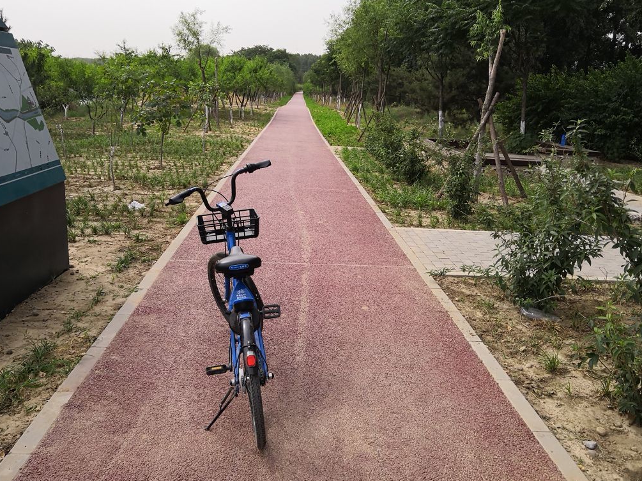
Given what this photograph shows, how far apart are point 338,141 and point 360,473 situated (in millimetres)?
18043

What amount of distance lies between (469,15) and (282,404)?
14.3m

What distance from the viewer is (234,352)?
9.95 feet

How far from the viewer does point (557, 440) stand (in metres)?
3.07

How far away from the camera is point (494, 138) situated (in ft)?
27.0

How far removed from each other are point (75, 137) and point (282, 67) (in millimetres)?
55763

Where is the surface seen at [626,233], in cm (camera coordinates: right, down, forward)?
(203, -5, 340)

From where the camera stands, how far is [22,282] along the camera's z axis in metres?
4.54

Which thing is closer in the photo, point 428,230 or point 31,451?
point 31,451

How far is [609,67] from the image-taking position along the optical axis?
23.2 metres

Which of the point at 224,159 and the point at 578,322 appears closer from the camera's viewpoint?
the point at 578,322

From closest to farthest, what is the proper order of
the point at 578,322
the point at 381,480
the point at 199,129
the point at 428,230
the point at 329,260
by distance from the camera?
the point at 381,480
the point at 578,322
the point at 329,260
the point at 428,230
the point at 199,129

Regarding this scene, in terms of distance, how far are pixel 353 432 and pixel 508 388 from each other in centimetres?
124

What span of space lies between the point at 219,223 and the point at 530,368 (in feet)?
8.42

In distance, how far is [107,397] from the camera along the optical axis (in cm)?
328

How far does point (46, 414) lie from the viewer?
306 cm

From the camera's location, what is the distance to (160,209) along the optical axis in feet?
27.0

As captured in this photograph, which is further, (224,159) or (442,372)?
(224,159)

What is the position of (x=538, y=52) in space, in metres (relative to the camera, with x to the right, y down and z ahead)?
(9.23, -7.96, 21.60)

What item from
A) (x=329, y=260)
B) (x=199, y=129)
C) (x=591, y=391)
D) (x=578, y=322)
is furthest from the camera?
(x=199, y=129)

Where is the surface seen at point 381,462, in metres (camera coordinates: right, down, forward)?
(0.33, 1.21, 2.81)

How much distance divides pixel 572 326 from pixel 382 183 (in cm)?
666

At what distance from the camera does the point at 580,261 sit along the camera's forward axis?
14.4ft
